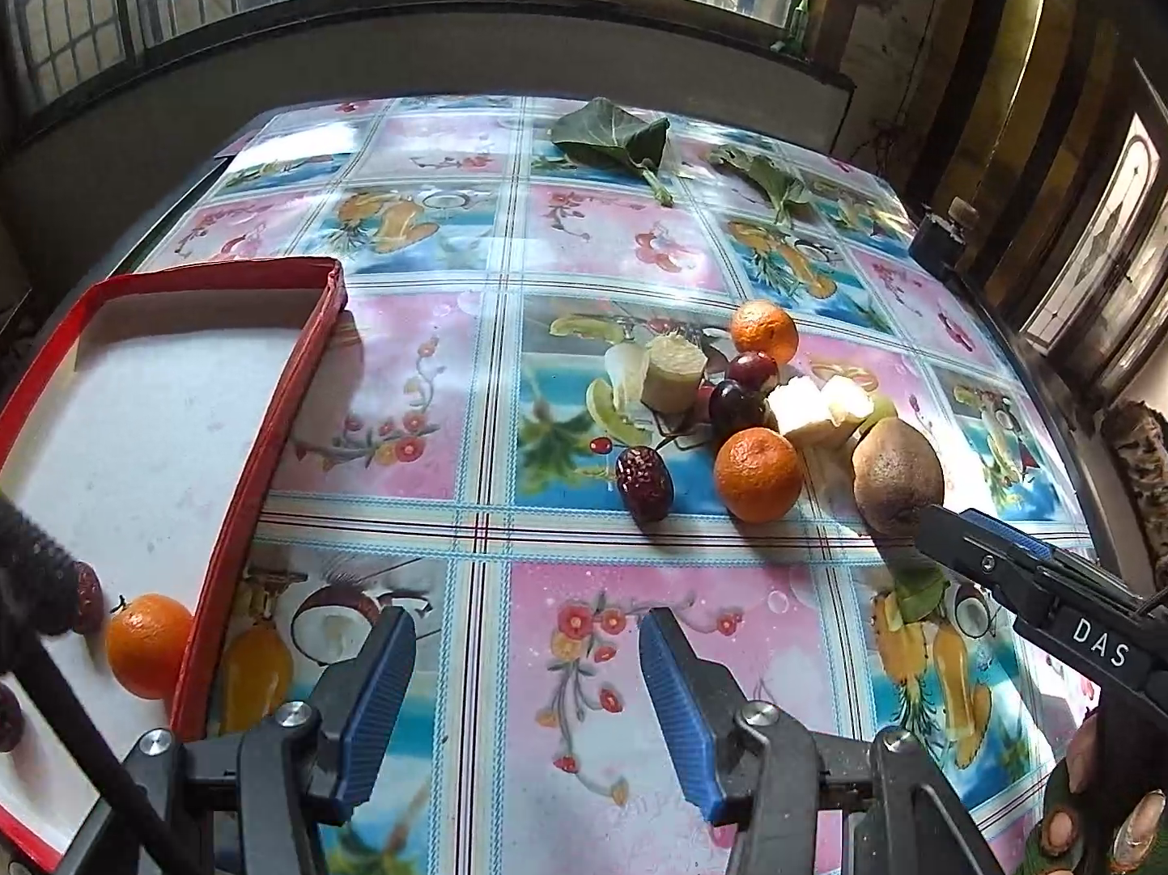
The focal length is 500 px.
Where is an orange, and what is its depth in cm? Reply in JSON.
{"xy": [759, 471], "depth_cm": 16.8}
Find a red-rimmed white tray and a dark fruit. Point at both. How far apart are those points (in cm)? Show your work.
Red-rimmed white tray: pixel (138, 439), depth ≈ 18.9 cm
Dark fruit: pixel (643, 475), depth ≈ 17.8 cm
Offset across the image ≈ 23.2 cm
Depth offset = 18.9 − 17.8 = 1.1 cm
Total distance = √(offset across the image² + depth offset²) = √(23.2² + 1.1²) = 23.2 cm
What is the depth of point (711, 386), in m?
0.228
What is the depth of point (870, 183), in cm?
42.1
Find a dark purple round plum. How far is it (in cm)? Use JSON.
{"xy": [755, 369], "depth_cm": 20.6}
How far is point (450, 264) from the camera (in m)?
0.266
